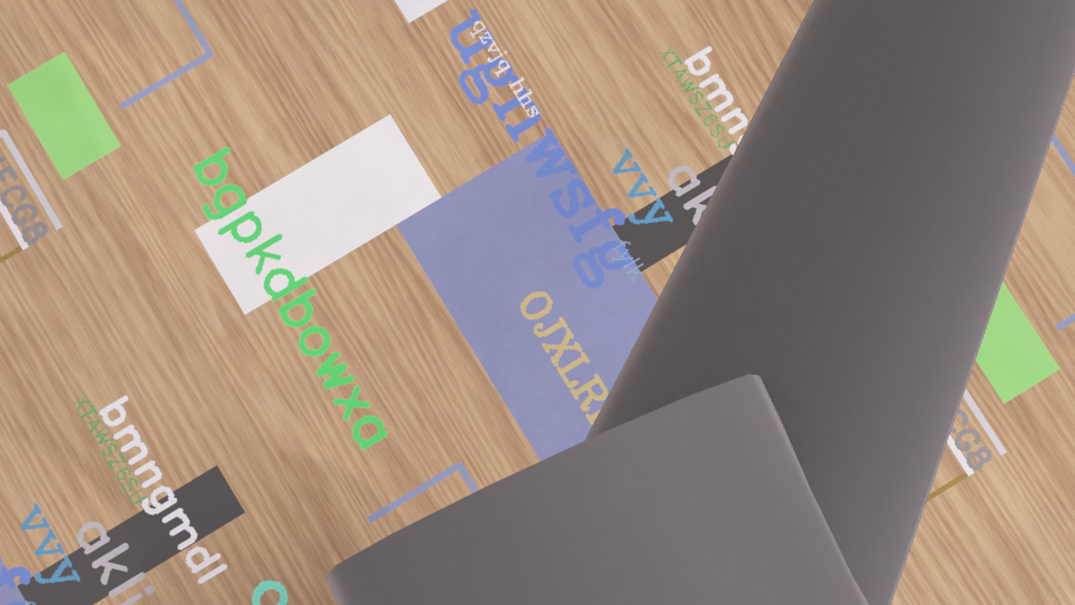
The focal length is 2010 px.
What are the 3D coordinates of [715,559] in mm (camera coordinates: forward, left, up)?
(223, -20, -28)

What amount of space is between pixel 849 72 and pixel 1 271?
363 mm

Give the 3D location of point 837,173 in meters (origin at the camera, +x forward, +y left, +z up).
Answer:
(0.285, -0.043, 0.018)

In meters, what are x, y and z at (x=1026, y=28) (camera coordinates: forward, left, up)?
(0.319, -0.078, 0.044)

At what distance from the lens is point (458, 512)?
223mm

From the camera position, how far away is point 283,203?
60.4 centimetres

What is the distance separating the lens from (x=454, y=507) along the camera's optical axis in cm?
22.3

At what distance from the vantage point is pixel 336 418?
59.4 centimetres

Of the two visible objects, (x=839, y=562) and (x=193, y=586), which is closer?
(x=839, y=562)

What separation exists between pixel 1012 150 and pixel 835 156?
0.033 meters

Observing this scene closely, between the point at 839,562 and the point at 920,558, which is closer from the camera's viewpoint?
the point at 839,562

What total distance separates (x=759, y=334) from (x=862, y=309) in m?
0.016

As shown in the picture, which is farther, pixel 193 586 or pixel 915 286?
pixel 193 586

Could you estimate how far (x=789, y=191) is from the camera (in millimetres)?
284

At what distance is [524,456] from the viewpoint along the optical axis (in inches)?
23.34

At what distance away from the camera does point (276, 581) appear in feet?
1.926

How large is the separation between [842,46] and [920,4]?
0.050ft

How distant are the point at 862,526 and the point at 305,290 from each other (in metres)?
0.369

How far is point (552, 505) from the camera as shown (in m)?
0.221

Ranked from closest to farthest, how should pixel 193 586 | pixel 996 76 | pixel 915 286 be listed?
pixel 915 286 → pixel 996 76 → pixel 193 586

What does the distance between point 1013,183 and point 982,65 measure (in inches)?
0.74

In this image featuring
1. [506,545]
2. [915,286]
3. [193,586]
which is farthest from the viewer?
[193,586]

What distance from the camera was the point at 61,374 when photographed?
59.6 centimetres
